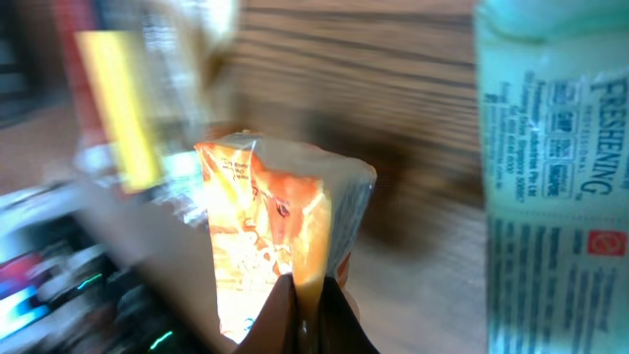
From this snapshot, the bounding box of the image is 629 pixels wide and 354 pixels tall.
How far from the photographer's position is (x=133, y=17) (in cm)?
13.2

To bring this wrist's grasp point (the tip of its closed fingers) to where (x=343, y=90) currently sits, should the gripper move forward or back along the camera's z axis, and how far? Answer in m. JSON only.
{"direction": "forward", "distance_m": 0.018}

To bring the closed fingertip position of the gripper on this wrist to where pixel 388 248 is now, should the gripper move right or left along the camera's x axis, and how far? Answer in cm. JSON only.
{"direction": "right", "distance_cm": 3.0}

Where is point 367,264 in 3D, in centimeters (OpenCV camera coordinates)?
(2.4, 3.8, 13.6)

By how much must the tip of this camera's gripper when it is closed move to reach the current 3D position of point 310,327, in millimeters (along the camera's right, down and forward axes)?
(0, 4, -13)

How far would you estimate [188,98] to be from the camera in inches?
5.61

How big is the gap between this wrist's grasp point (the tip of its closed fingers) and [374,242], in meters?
0.043

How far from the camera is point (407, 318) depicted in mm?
131

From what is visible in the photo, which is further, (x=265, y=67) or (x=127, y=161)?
(x=127, y=161)

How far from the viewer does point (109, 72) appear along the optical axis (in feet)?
0.464

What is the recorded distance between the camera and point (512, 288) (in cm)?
7.1

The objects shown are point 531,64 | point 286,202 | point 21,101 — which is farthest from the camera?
point 21,101

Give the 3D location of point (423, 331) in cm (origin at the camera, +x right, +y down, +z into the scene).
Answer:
(4.5, 6.3, 12.8)

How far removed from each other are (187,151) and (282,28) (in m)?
0.073

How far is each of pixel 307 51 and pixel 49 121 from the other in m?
0.572

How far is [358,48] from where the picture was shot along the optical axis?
10.3cm

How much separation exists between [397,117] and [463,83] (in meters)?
0.022

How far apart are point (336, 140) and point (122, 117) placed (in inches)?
4.07

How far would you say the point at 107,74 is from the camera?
14.2 cm

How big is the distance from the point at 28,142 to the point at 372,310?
0.727 m

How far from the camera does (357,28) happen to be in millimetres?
101

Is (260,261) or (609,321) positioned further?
(260,261)

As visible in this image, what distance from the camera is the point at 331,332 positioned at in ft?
0.203

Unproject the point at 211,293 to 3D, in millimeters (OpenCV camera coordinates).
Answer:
(-88, 104, 280)

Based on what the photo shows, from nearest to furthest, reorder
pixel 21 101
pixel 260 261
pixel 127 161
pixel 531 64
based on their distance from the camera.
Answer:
pixel 531 64, pixel 260 261, pixel 127 161, pixel 21 101

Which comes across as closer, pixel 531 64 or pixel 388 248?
pixel 531 64

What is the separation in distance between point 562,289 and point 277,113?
4.41 inches
